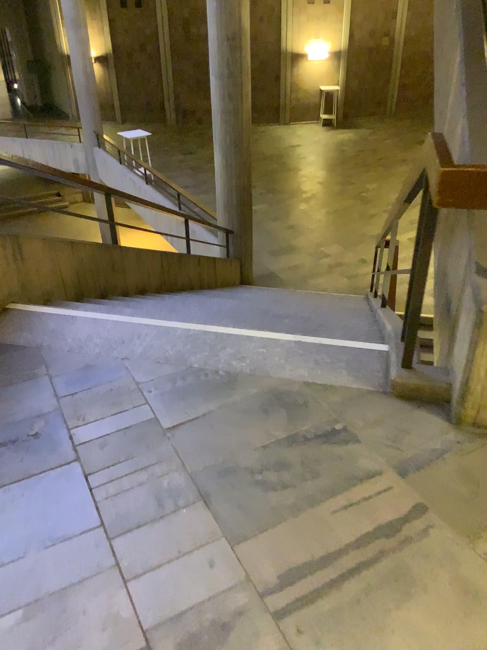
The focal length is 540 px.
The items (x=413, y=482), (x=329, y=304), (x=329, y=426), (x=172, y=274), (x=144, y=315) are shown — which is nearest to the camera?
(x=413, y=482)

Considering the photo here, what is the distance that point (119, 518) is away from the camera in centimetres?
163

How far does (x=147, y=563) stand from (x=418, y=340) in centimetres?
146

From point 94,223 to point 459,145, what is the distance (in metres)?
2.35

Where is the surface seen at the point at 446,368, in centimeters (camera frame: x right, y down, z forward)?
(83, 20, 217)

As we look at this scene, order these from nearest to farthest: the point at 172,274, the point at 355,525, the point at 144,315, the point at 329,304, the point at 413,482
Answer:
the point at 355,525
the point at 413,482
the point at 144,315
the point at 329,304
the point at 172,274

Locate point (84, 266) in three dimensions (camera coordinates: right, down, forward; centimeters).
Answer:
(-104, -33, 350)

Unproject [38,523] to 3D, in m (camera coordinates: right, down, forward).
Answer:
(-0.62, 0.62, 1.62)

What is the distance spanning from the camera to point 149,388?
85.1 inches

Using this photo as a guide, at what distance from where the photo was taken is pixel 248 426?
6.47ft

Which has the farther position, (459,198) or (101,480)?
(101,480)

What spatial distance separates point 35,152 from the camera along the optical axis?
326 centimetres

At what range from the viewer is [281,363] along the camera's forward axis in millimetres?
2287

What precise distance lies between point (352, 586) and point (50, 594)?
81cm

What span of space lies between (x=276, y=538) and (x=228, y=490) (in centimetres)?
23

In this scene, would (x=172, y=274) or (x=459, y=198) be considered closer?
(x=459, y=198)

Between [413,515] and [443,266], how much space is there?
1.27 metres

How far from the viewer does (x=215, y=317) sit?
9.84 feet

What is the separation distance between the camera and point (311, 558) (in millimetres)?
1505

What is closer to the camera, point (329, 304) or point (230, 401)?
point (230, 401)

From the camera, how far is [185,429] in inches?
77.2

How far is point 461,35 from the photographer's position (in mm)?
2721

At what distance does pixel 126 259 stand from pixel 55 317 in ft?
4.92
